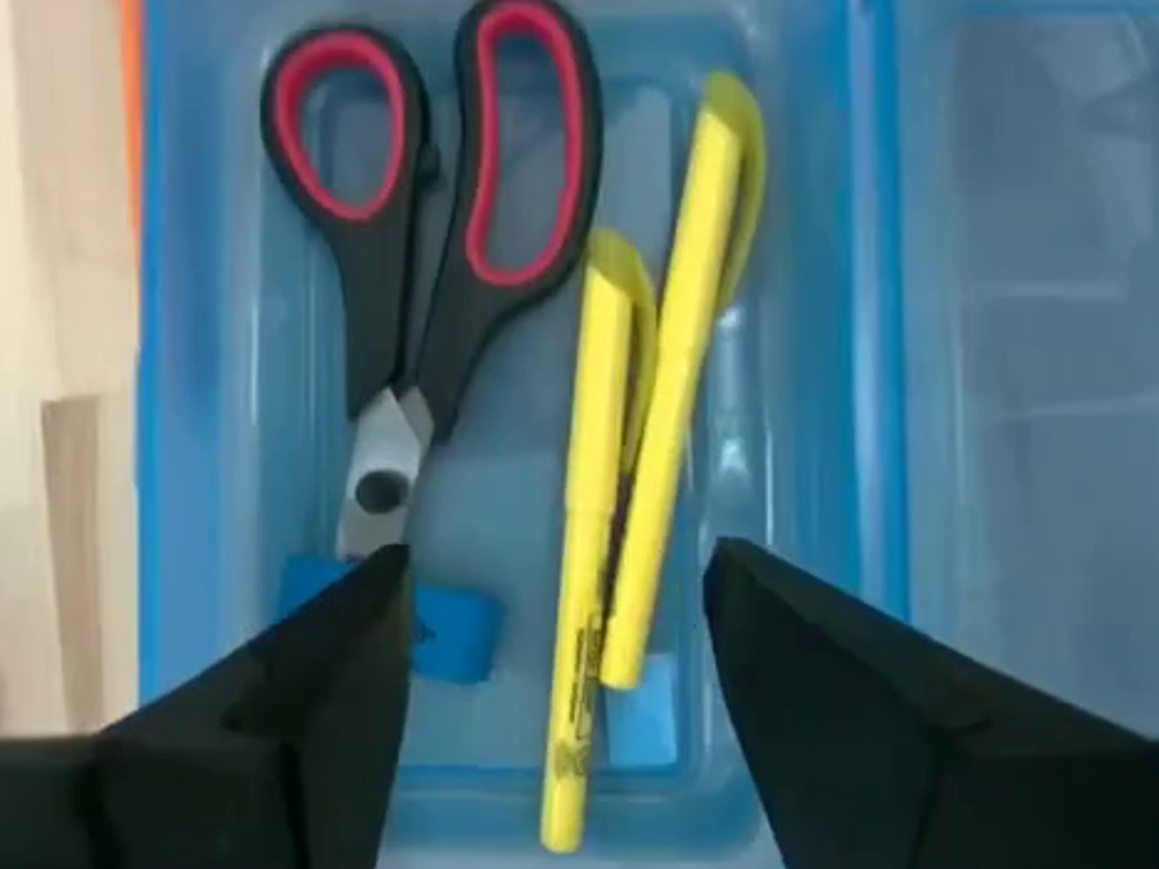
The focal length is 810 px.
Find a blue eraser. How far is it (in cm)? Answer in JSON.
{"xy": [640, 709], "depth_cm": 18.0}
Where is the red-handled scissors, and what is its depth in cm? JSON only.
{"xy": [404, 402], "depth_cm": 18.2}
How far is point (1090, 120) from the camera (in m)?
0.177
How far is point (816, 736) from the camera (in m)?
0.077
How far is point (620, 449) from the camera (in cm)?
17.5
